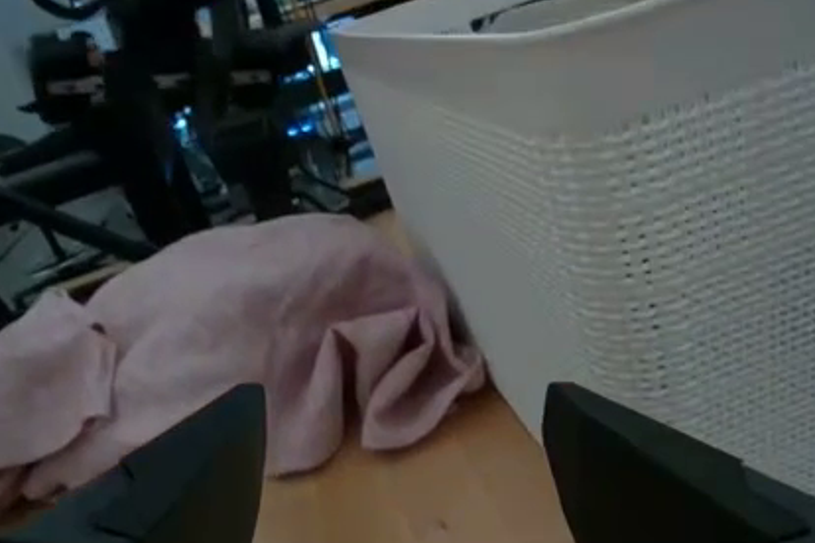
the white bin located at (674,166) horizontal offset from tool tip: Right 8 cm
the pink cloth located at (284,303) horizontal offset from tool tip: Left 5 cm
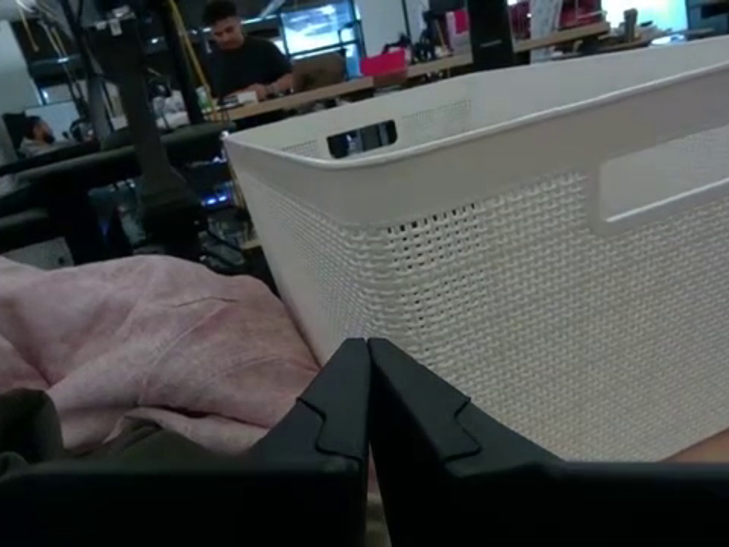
the pink cloth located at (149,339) horizontal offset from tool tip: Left 14 cm
the white bin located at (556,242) horizontal offset from tool tip: Right 8 cm
